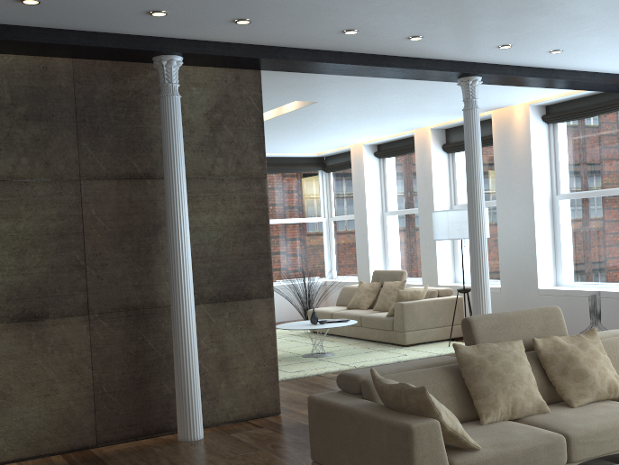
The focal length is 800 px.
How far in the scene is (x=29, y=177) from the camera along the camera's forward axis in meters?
5.83

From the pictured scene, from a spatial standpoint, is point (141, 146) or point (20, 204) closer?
point (20, 204)

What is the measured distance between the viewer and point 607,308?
29.8 feet

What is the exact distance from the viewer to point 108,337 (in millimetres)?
6053

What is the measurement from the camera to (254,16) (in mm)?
5480

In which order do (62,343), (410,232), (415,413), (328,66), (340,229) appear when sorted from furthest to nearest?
(340,229)
(410,232)
(328,66)
(62,343)
(415,413)

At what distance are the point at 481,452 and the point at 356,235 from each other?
9946 mm

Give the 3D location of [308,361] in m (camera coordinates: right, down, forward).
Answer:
(-0.01, 1.53, 9.42)

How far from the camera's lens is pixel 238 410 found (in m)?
6.54

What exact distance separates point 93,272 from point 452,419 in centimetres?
320

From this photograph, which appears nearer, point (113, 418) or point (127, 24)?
point (127, 24)

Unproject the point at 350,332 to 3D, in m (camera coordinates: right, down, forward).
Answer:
(0.58, 1.42, 11.28)

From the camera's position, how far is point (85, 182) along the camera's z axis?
601 cm

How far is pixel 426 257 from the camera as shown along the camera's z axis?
1204cm

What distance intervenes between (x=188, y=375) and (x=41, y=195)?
1701 mm

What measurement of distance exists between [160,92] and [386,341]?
210 inches

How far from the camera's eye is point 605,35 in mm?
6530

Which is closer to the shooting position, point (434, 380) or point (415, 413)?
point (415, 413)

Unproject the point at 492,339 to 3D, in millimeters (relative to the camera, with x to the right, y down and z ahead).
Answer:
(1111, 648, 4804)

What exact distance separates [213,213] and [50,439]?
2099 millimetres

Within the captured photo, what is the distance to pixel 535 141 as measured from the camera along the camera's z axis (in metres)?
10.1

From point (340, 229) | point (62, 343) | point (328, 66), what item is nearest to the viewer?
point (62, 343)

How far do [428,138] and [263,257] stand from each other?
584 cm
